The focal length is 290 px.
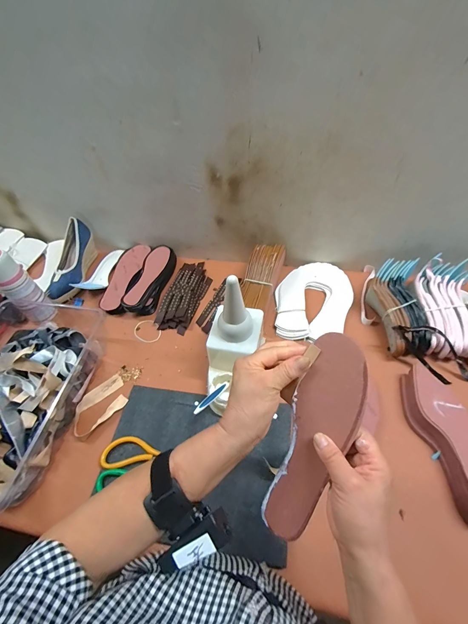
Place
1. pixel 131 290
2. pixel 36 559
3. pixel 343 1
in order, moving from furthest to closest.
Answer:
pixel 131 290
pixel 343 1
pixel 36 559

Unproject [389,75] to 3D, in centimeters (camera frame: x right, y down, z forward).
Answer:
(25.7, -39.0, 47.4)

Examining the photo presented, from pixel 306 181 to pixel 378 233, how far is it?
23.5 cm

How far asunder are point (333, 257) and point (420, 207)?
22.2cm

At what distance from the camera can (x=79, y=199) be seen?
0.764 meters

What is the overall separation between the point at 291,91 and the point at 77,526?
68.8 centimetres

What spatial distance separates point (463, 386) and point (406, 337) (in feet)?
0.510

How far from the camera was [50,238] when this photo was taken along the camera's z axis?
0.894m

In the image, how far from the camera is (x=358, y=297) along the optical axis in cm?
71.9

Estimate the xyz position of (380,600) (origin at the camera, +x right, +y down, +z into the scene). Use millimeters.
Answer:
(121, 239, 238)

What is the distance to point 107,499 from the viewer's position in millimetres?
282

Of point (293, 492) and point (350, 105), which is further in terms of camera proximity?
point (350, 105)

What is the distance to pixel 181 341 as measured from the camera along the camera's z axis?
69.1cm

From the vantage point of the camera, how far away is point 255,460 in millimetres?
513

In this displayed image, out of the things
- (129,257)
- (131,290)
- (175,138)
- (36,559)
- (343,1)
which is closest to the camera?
(36,559)

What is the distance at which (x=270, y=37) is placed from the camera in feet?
1.523

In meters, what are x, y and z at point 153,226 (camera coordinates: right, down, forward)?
(-0.235, -0.248, 0.835)

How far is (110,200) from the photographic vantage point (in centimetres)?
76.9

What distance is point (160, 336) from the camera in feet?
2.293

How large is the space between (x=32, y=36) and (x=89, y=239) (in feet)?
1.481

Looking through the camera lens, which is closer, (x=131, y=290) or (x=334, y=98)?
(x=334, y=98)

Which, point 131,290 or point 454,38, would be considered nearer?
point 454,38

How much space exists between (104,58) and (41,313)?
55.5 cm
